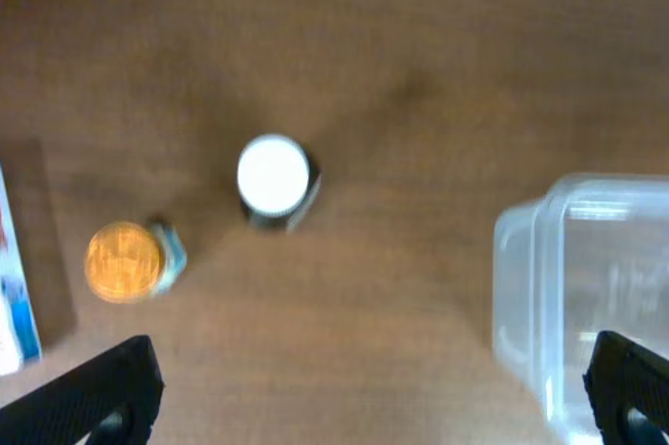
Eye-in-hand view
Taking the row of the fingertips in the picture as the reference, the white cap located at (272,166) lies above it.
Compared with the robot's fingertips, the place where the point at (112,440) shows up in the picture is lower.
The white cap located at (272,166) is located 117 millimeters from the end effector's fingertips.
